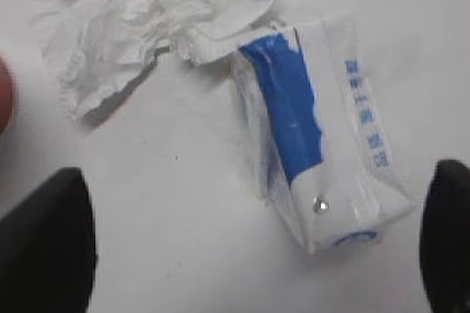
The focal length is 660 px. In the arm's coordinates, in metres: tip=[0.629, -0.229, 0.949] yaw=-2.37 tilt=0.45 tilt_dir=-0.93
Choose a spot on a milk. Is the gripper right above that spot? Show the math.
Milk: pixel (314, 135)
Where the gripper would land: (232, 149)
Error right in the picture ≈ 0.020 m
Error up in the picture ≈ 0.012 m
Picture right, in the arm's axes = (cos(yaw), sin(yaw)) = (cos(-2.37), sin(-2.37)) = (-0.717, -0.697)
Picture up, in the arm's axes = (-sin(yaw), cos(yaw)) = (0.697, -0.717)
Move = error right × picture right + error up × picture up = 0.020 × (-0.717, -0.697) + 0.012 × (0.697, -0.717) = (-0.006, -0.023) m
New position = tip + move = (0.629, -0.229) + (-0.006, -0.023) = (0.623, -0.252) m
Distance to move = √((-0.006)² + (-0.023)²) = 0.024 m
Lined up (within 0.02 m)? 0.024 ≥ 0.02, so no
